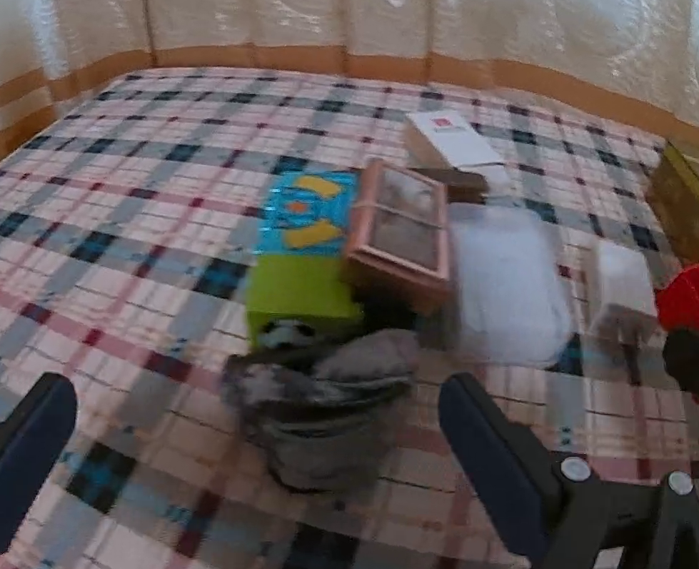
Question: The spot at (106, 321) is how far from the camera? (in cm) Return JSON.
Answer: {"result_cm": 18.1}

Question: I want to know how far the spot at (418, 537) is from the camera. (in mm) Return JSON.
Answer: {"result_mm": 129}

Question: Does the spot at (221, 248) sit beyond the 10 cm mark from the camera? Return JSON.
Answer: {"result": true}

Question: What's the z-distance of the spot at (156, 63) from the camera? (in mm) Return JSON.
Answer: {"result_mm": 436}

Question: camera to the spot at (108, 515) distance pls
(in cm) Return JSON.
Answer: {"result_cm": 12.0}

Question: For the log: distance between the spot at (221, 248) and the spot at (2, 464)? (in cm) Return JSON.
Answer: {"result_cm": 17.4}

